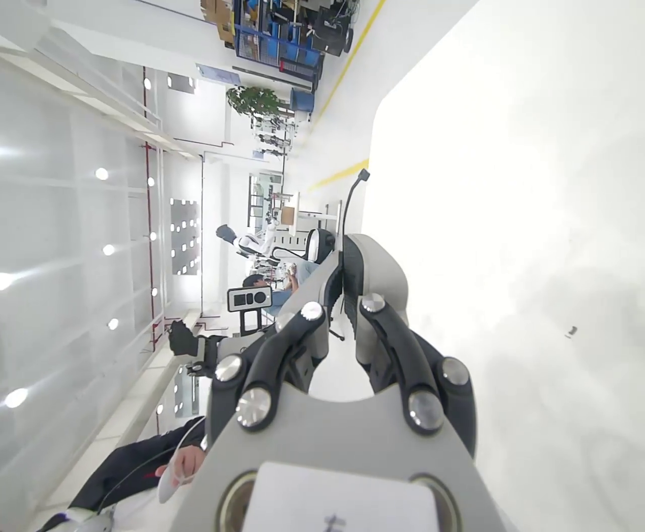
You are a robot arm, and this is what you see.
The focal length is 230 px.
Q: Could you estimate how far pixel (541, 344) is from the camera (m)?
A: Around 0.21 m.
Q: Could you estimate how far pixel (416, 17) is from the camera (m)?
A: Around 1.63 m.
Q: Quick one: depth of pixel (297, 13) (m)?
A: Around 2.94 m.
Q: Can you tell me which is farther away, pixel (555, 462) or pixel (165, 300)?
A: Pixel (165, 300).
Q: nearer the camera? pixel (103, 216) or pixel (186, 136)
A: Pixel (103, 216).
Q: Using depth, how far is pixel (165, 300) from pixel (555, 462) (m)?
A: Around 7.73 m.
